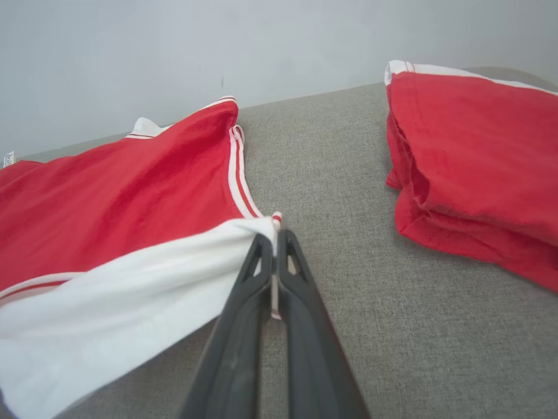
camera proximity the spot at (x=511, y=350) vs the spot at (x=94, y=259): the spot at (x=511, y=350)
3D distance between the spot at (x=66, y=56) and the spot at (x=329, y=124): 538 mm
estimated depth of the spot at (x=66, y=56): 539 mm
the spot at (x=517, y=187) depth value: 133 mm
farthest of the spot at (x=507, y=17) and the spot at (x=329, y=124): the spot at (x=507, y=17)
